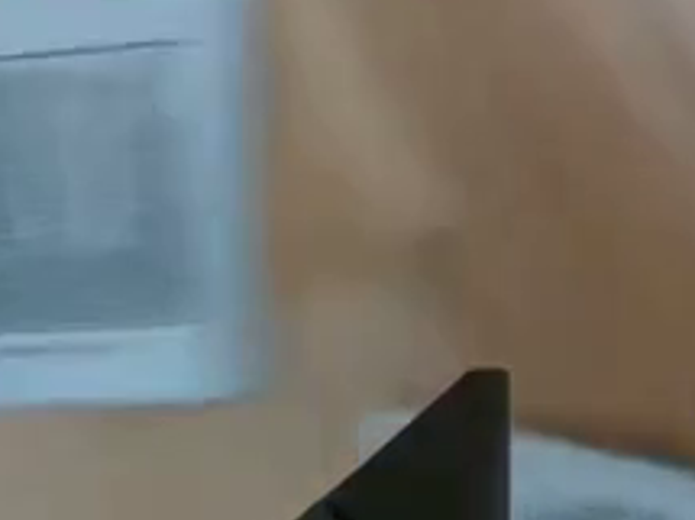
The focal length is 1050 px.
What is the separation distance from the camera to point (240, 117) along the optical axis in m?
0.139

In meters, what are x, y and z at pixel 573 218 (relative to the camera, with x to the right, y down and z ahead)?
(0.029, -0.005, 0.132)

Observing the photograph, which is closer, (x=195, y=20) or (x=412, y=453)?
(x=412, y=453)

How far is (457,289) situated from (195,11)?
0.049 meters

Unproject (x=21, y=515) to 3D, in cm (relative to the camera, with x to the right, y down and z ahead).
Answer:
(-4.3, 3.4, 15.1)

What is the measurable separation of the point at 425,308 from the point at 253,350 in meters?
0.023

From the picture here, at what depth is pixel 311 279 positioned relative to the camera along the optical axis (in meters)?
0.140

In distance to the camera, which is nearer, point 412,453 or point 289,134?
point 412,453

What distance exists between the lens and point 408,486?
0.078 meters

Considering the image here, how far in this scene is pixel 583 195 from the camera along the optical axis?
0.132 m

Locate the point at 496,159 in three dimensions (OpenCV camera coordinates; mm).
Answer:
(19, -13, 134)

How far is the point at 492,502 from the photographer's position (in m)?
0.085

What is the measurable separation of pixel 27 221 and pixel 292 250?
35mm

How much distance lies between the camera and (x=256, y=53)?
0.138 m

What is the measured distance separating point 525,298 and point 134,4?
0.063 m

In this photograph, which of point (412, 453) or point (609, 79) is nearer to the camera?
point (412, 453)

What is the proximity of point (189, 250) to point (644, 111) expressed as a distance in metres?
0.062

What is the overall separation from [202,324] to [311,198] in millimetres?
22

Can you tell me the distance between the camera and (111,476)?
0.148 m

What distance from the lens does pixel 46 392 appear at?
14.8 centimetres

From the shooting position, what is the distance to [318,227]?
0.456 ft
